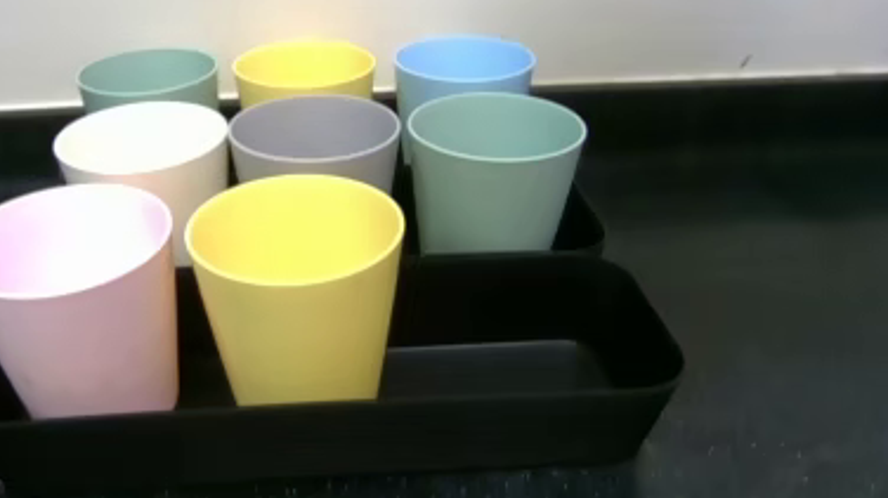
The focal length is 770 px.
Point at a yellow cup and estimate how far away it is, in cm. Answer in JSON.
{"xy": [294, 237], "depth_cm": 30.3}
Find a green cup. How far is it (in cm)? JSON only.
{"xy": [499, 121], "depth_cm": 38.0}
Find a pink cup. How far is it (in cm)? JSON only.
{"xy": [57, 260], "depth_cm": 29.9}
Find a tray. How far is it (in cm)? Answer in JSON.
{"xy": [534, 364], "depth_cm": 34.0}
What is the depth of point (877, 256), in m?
0.404
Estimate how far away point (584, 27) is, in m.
0.487
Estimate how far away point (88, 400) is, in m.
0.276
